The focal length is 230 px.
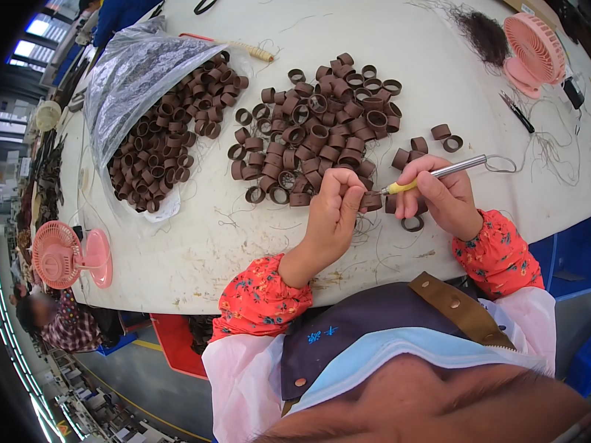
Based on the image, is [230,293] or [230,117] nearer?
[230,293]

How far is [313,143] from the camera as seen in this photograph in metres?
0.329

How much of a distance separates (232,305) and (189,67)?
0.383m

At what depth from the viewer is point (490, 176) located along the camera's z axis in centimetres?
26.5

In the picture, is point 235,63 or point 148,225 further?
point 148,225

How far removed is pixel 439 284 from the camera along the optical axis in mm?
218

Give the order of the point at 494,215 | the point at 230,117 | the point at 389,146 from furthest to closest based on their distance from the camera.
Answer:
the point at 230,117 → the point at 389,146 → the point at 494,215

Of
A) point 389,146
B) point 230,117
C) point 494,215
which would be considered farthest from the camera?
point 230,117

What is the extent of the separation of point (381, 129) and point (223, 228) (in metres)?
0.312

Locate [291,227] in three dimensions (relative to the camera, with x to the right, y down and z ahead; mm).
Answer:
(-6, 10, 364)

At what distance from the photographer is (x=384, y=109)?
0.975 ft

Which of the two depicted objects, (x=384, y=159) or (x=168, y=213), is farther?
(x=168, y=213)

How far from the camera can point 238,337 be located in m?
0.283

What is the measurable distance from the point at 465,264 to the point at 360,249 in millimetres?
163

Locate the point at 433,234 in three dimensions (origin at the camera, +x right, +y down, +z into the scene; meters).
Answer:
(0.215, 0.020, 0.306)

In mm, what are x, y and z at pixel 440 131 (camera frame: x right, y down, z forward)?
(222, -143, 279)

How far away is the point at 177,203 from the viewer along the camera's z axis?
41.6 cm

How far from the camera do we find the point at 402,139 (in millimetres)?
312

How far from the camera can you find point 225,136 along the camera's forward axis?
39.4 centimetres

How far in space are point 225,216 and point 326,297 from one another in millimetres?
223

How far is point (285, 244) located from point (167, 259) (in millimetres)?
280

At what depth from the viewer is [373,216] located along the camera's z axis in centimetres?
32.9

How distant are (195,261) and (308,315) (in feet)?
0.787
